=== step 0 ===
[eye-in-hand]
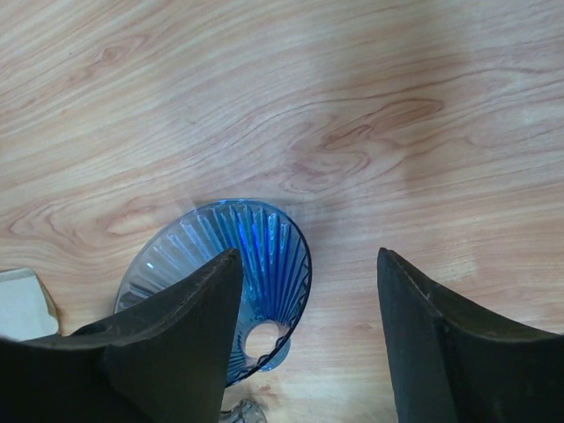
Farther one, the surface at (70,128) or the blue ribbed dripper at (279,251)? the surface at (70,128)
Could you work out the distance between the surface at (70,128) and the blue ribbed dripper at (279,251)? approx. 13.2 centimetres
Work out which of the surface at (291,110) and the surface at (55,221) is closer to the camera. the surface at (291,110)
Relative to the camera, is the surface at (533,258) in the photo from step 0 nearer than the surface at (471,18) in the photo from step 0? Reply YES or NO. NO
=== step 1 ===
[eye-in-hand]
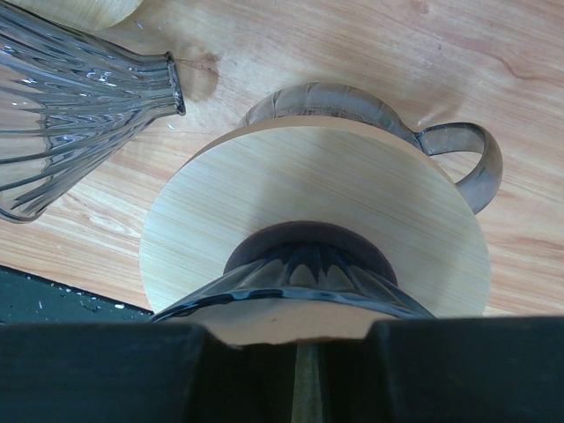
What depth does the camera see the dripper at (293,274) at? approx. 9.7 centimetres
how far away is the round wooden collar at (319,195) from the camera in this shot approx. 11.1 centimetres
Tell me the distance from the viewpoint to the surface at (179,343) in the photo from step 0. approx. 8.1 centimetres
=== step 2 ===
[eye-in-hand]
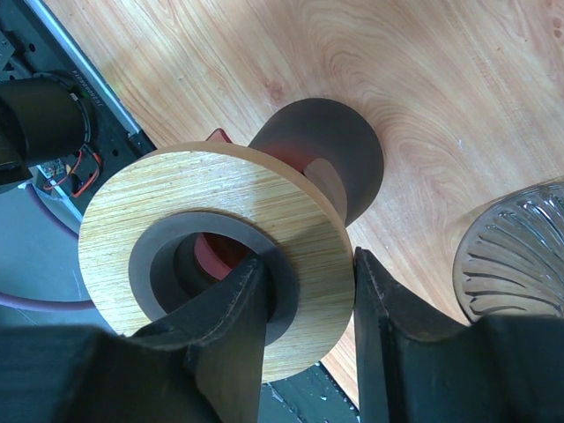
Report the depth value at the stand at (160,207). approx. 12.4 centimetres
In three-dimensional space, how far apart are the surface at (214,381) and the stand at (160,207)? approx. 6.8 centimetres
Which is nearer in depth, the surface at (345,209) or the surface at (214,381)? the surface at (214,381)
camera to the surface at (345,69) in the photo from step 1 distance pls approx. 19.2 centimetres
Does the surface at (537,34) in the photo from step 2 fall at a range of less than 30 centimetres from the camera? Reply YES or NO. YES
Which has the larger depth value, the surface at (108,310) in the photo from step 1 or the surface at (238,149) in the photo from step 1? the surface at (108,310) in the photo from step 1
